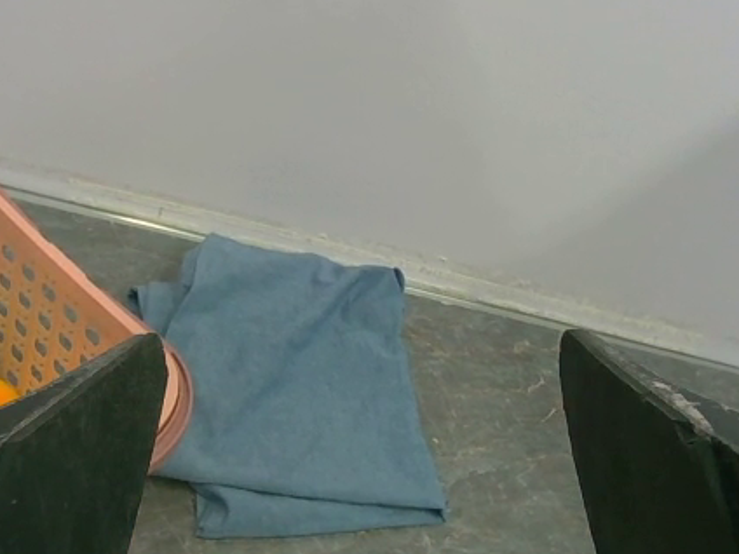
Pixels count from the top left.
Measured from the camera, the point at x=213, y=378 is 22.0 in away.
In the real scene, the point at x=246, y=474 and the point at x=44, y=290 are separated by 7.8 in, point to point.
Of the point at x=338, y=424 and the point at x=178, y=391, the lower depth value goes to the point at x=178, y=391.
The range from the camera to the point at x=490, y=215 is 32.1 in.
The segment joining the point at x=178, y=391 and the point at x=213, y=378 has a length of 8.4 in.
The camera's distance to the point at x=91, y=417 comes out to 4.3 in.
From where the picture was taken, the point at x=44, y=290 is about 16.4 in away.
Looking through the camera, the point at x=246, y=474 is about 20.0 in away.
